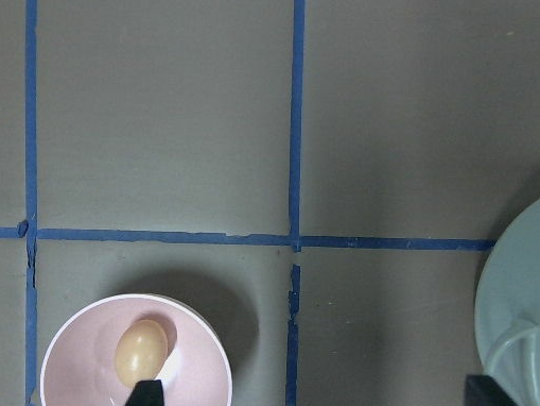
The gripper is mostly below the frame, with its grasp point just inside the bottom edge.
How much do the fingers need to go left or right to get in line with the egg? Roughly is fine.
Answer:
Left: 125 mm
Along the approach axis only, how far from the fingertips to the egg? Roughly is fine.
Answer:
~252 mm
